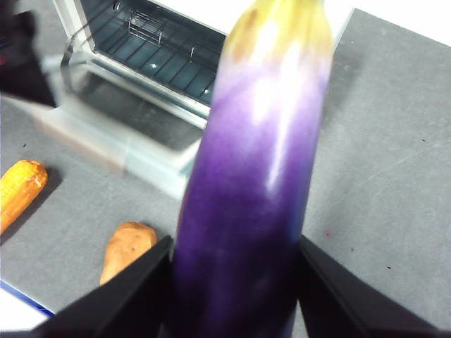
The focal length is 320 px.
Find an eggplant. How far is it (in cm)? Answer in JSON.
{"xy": [244, 201], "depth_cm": 8.3}
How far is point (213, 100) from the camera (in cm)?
9.7
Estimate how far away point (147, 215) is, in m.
0.434
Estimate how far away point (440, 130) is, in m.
0.561
